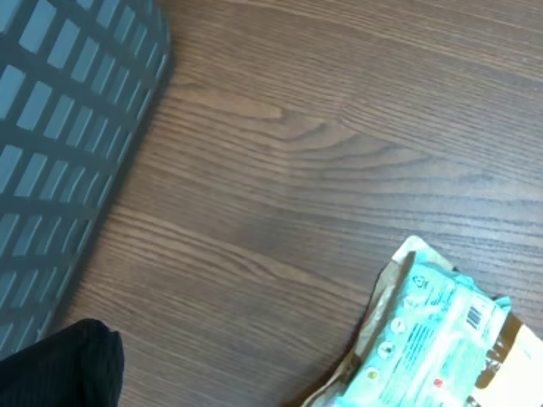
Query: From the viewpoint of someone looking out from the camera, is the grey slatted basket seen at 22,62 on their left or right?
Result: left
Query: Of the left or right border of the picture, which does the snack bag seen at 449,370 sit nearer to?
Result: right
Query: Hit the grey slatted basket seen at 22,62 from its right side, as seen in the image: would it move toward the picture's middle?
Result: no
Query: Splitting the image down the middle and listing items per half, on which half's list, right or left, does the snack bag seen at 449,370 not appear?
Result: left
